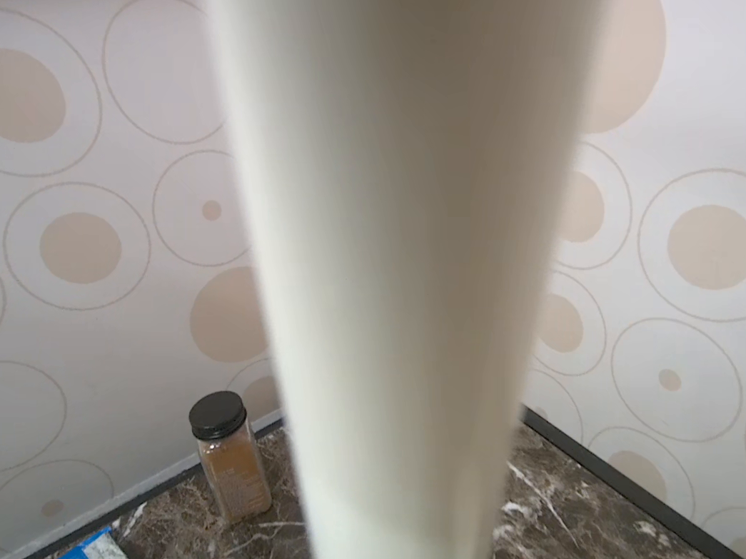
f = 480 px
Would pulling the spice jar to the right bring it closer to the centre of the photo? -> Yes.
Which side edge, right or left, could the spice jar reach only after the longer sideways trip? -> Right.
